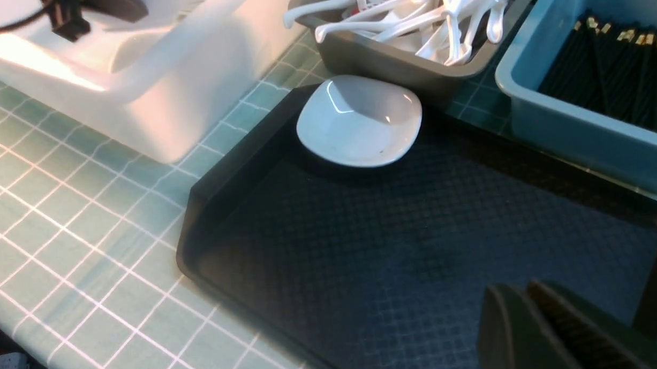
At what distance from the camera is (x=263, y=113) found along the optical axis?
1.918ft

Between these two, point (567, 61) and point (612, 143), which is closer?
point (612, 143)

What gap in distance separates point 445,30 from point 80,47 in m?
0.472

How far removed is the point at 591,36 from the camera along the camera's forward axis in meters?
0.598

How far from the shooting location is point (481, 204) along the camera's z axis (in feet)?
1.583

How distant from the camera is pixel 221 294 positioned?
440mm

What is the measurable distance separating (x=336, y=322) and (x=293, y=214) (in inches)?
4.79

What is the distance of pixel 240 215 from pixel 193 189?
5.2 centimetres

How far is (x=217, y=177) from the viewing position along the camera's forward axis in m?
0.492

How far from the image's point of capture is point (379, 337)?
0.410 m

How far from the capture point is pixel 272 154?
1.723ft

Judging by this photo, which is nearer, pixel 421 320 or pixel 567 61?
pixel 421 320

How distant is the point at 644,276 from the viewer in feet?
1.396

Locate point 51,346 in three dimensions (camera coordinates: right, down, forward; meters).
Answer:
(-0.241, 0.141, 0.428)

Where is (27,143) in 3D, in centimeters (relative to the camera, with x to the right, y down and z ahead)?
(-35.2, -4.8, 58.2)

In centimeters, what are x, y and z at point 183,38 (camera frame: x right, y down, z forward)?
(-13.1, -13.3, 44.8)

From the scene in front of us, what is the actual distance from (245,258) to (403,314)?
0.157 m

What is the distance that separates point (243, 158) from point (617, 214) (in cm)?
37.4

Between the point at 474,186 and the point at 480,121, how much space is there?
9.7 centimetres

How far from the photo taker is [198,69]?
497 millimetres

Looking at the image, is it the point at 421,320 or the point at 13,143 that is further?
the point at 13,143
